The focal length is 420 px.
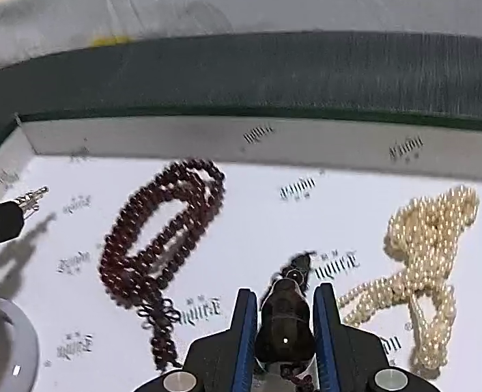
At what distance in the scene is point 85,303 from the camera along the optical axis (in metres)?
0.180

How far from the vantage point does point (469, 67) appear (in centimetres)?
27.3

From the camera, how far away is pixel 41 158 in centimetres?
27.4

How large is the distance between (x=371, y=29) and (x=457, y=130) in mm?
213

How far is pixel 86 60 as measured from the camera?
1.378 feet

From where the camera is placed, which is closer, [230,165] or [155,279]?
[155,279]

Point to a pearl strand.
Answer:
[424, 258]

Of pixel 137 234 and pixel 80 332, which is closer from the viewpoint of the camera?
pixel 80 332

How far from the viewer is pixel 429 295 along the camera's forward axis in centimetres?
14.7

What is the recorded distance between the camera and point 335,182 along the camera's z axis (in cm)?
20.0

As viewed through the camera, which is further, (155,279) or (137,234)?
(137,234)

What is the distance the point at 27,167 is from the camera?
27.1 cm

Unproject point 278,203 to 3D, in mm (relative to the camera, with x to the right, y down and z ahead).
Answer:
(18, 3, 198)

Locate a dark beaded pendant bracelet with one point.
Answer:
[286,328]

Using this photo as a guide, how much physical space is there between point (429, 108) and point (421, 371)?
0.588 ft

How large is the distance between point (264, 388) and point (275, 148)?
11.7 cm

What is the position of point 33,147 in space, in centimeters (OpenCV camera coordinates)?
(-15.0, -3.4, 27.4)

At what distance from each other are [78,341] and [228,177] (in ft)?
0.364

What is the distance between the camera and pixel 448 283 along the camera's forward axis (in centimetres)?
14.9
